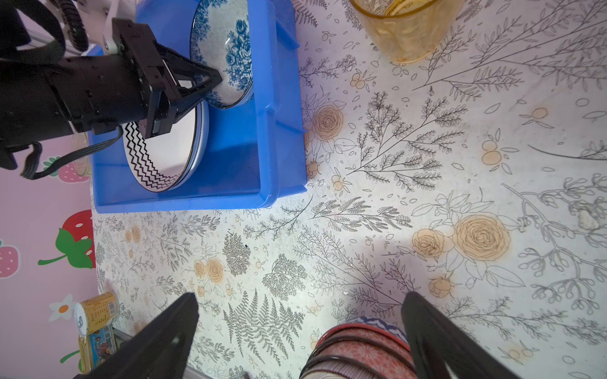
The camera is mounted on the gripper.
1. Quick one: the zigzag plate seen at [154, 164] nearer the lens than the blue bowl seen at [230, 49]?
no
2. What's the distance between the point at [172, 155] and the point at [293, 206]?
Straight line: 9 inches.
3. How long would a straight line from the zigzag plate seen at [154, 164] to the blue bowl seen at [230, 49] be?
It's about 9 inches.
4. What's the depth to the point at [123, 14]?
Depth: 9 inches.
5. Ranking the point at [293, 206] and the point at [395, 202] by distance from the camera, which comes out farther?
The point at [293, 206] is the more distant one.
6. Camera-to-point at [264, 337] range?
The point at [264, 337] sits about 12 inches away.
